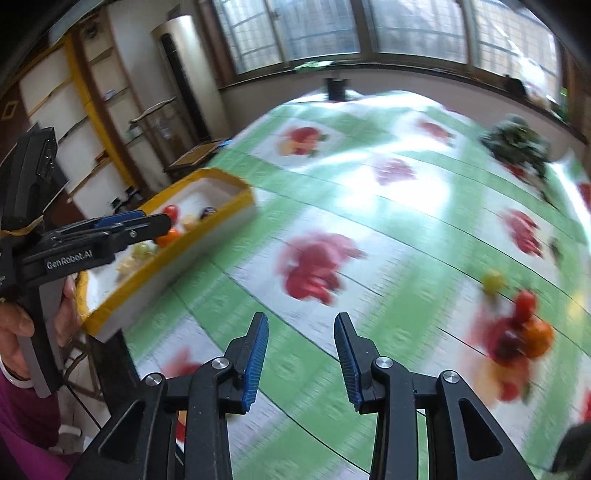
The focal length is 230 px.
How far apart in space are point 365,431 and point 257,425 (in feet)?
0.27

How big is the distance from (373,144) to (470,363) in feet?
1.23

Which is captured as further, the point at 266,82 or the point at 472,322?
the point at 266,82

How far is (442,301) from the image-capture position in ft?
0.56

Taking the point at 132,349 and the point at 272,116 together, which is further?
the point at 272,116

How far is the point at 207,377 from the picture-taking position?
0.07 meters

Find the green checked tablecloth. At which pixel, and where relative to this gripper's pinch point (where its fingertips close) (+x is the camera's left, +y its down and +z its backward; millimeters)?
(388, 207), offset (-110, -104, -128)

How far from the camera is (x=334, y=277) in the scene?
0.21 m

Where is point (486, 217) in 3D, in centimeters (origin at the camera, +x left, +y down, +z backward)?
(-24.3, -5.8, -21.4)

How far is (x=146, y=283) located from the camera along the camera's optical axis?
218mm

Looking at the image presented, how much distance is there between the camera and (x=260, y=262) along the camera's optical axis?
24.5 cm

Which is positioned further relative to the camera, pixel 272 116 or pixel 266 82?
pixel 266 82

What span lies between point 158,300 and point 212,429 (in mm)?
244

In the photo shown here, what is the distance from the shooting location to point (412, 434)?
4.3cm

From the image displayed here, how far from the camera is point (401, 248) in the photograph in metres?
0.22

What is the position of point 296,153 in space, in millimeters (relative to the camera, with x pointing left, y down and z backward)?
(1, -194, -375)

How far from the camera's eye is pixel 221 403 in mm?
63

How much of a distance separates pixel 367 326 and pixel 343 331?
3.40 inches
